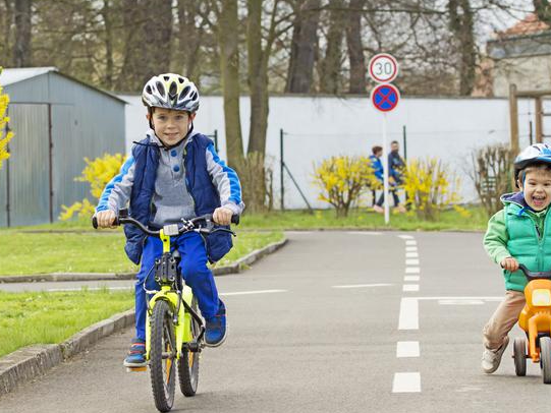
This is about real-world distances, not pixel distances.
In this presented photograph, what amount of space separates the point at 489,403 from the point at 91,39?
36.3 metres

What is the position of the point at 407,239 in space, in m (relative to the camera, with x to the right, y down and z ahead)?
(2.24, 0.56, 25.12)

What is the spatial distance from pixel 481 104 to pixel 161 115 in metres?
34.8

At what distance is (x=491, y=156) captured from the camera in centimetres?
2856

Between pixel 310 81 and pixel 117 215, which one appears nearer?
pixel 117 215

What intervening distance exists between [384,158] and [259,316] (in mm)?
16375

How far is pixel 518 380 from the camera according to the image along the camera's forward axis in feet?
28.0

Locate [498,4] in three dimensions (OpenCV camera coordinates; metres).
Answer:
(5.01, -4.54, 33.28)

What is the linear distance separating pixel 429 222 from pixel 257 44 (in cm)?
649

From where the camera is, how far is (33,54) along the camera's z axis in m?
46.0

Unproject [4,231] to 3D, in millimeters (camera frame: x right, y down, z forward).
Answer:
(-5342, 492, 29287)

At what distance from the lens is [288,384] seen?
8.71 metres

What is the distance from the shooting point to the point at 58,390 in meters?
8.79

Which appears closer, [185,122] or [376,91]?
[185,122]

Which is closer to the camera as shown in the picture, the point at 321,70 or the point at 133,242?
the point at 133,242

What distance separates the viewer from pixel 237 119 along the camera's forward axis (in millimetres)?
32999

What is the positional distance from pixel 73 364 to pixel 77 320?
6.09ft

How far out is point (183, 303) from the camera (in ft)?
26.1

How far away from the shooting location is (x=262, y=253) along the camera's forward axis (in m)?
21.6

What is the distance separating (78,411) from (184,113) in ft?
5.64

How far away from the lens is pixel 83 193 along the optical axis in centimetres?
3627

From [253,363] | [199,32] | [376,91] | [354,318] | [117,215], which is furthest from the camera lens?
[199,32]

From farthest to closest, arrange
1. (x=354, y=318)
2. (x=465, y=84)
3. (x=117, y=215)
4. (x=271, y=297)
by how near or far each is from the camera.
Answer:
(x=465, y=84), (x=271, y=297), (x=354, y=318), (x=117, y=215)
